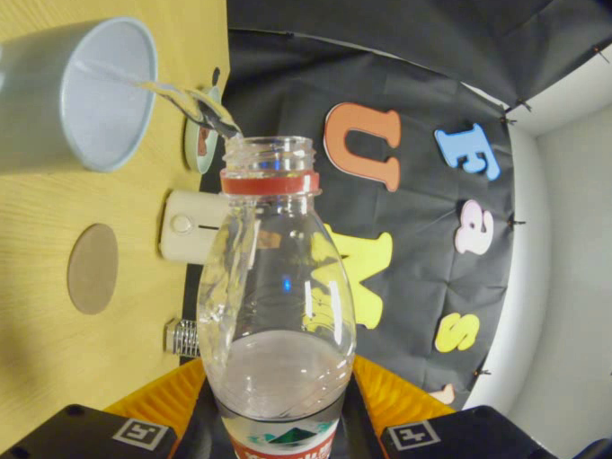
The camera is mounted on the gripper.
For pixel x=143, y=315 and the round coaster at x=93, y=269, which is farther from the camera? pixel x=143, y=315
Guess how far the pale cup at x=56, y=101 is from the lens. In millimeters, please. about 52 mm
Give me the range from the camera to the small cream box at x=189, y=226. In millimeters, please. about 424 mm
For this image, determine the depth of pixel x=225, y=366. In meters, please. about 0.087 m
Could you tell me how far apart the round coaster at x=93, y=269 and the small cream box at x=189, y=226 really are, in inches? about 7.9 in
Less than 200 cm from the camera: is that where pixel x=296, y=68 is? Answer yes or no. yes
